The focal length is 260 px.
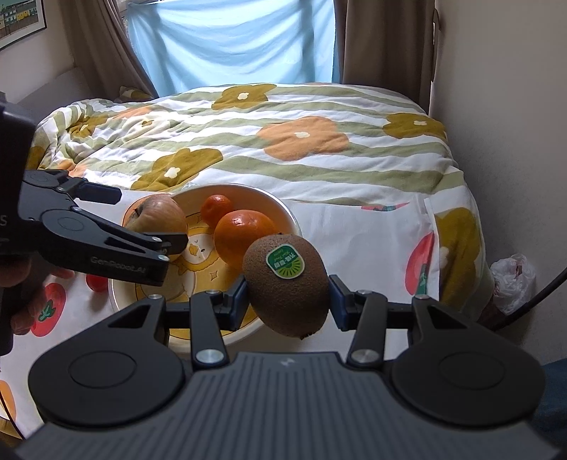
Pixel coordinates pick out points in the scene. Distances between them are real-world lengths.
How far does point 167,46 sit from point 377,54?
4.183 ft

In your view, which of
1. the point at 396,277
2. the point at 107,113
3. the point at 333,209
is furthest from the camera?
the point at 107,113

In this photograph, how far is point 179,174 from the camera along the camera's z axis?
0.734 meters

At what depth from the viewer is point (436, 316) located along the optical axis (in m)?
0.077

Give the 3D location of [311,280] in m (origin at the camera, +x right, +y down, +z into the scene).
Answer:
(0.012, 0.030, 0.123)

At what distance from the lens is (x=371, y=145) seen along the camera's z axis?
75.5cm

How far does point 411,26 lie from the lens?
0.938 metres

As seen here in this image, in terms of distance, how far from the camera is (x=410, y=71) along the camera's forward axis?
3.665 feet

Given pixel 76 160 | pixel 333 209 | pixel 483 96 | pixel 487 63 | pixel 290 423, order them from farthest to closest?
pixel 76 160
pixel 483 96
pixel 487 63
pixel 333 209
pixel 290 423

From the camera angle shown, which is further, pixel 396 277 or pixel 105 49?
pixel 105 49

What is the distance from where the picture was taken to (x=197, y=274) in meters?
0.256

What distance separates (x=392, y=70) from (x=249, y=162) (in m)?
0.997

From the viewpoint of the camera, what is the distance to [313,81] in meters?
1.432

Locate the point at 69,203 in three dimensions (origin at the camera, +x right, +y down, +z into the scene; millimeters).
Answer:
(-156, -9, 143)

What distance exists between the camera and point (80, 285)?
25.4cm

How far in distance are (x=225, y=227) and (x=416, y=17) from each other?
4.499ft

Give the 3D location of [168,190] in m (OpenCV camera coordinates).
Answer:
(-0.323, -0.072, 0.673)

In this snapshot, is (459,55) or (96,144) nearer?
(459,55)

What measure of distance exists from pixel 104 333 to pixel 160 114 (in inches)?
49.52

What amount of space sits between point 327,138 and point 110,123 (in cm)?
106.5

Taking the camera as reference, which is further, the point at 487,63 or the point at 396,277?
the point at 487,63

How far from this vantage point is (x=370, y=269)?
0.827ft

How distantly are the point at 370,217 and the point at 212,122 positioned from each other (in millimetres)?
856
